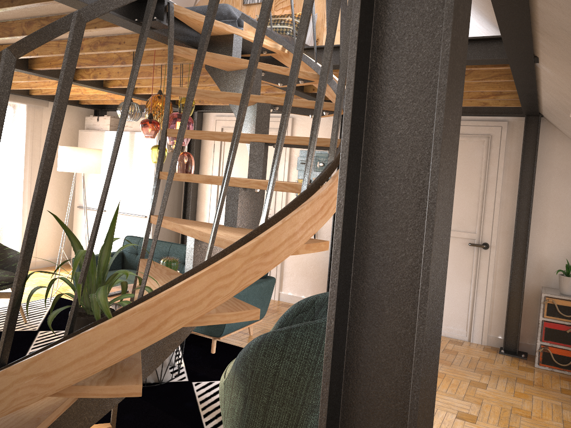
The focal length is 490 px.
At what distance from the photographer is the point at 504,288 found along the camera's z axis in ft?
16.5

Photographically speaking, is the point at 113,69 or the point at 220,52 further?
the point at 113,69

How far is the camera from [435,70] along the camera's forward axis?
691mm

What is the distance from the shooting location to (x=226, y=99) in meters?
2.68

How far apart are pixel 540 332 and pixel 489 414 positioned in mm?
1362

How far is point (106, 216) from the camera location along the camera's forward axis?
6864 millimetres

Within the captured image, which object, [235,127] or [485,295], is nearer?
[235,127]

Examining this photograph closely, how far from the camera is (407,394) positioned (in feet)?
2.33

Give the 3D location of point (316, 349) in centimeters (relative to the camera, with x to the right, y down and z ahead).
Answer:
(15, 75, 237)

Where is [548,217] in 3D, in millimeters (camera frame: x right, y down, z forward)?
(2576, 236, 4840)

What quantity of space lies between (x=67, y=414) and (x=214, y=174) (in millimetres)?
4777

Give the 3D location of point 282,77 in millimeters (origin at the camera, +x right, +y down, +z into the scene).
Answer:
(-16, -726, 3096)

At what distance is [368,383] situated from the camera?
0.74 meters

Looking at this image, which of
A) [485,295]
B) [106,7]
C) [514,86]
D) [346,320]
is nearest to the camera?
[346,320]

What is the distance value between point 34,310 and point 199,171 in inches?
106

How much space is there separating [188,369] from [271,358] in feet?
5.71

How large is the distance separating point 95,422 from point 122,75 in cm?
340

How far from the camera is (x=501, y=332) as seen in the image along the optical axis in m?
5.04

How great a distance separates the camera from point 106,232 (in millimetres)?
6861

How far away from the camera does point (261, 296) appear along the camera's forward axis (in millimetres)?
4598

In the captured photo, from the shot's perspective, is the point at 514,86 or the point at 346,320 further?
the point at 514,86

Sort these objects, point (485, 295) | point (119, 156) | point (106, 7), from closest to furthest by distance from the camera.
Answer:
point (106, 7), point (485, 295), point (119, 156)

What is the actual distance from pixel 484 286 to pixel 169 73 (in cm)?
396
